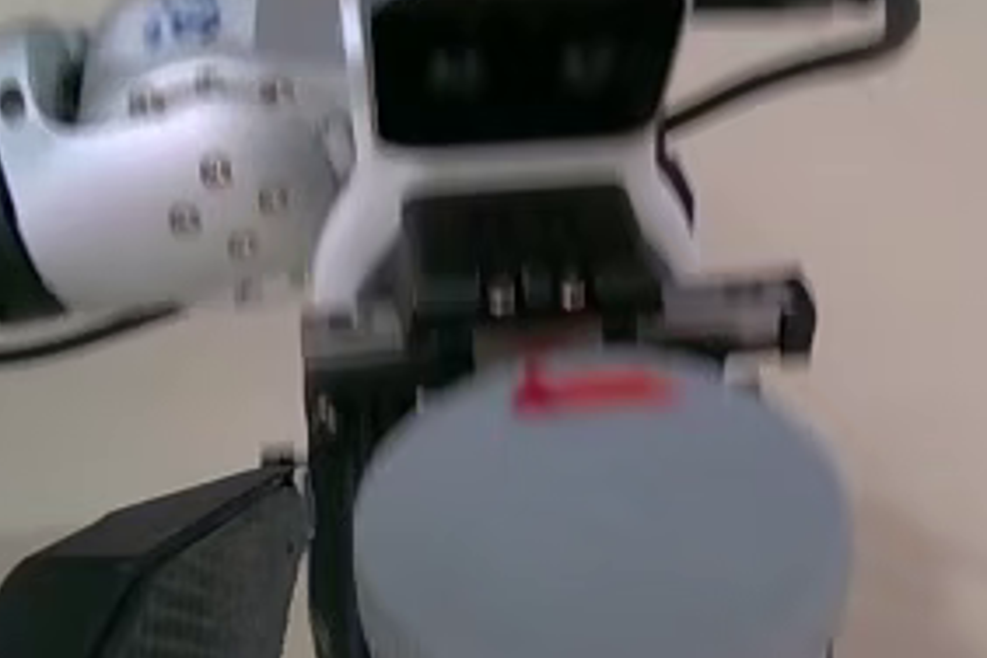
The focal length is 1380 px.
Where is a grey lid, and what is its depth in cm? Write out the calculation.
Pixel: (596, 575)
Edge pixels: (355, 549), (848, 549)
Span in pixels = 848 - 355 = 493 px
Real span ≈ 4.5 cm
Distance = focal length · real span / span in pixels = 1380 · 4.5 / 493 = 12.6 cm
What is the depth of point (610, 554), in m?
0.126
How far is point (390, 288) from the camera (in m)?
0.220
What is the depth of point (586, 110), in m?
0.209
